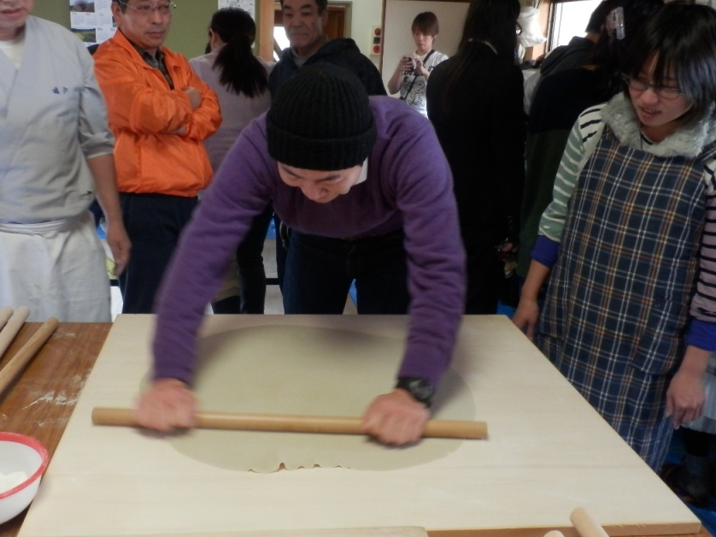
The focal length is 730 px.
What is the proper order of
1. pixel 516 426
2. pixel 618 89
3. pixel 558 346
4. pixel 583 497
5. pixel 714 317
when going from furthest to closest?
pixel 618 89, pixel 558 346, pixel 714 317, pixel 516 426, pixel 583 497

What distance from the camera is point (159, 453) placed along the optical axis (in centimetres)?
93

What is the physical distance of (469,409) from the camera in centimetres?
108

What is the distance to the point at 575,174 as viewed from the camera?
1.53 metres

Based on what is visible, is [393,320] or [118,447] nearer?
[118,447]

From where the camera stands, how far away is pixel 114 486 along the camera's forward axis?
851 mm

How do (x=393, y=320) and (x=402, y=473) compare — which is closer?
(x=402, y=473)

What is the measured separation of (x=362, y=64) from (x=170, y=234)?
715 millimetres

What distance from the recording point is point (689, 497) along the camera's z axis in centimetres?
202

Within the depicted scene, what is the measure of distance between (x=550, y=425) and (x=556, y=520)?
223 mm

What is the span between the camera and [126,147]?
75.9 inches

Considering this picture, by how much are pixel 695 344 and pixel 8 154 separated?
1403 millimetres

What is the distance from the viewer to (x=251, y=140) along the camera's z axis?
112cm

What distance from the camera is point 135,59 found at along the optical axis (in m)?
1.87

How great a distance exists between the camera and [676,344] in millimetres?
1422

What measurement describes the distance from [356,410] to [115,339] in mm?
478

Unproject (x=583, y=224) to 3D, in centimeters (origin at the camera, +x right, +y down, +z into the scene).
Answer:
(45, -9, 148)

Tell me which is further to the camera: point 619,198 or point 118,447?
point 619,198

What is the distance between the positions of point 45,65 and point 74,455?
3.09 feet

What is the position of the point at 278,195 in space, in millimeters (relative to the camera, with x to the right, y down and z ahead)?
(-131, -120, 1193)

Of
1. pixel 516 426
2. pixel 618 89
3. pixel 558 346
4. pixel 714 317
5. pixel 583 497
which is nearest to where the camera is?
pixel 583 497

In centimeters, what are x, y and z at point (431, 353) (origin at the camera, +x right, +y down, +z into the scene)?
(11, 12, 105)

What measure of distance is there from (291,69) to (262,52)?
2826 mm
